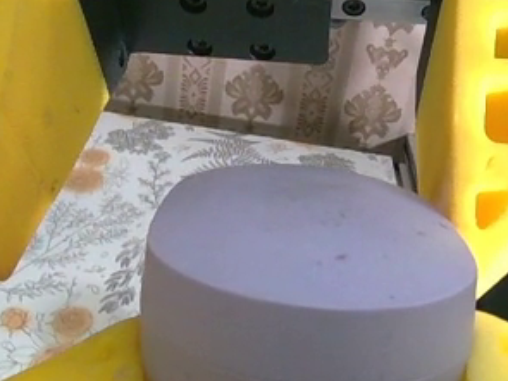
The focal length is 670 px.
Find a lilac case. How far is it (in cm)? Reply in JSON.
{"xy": [309, 326], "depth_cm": 6.2}
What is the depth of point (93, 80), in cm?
14.3
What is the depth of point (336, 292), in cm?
6.4
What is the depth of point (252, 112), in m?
0.80
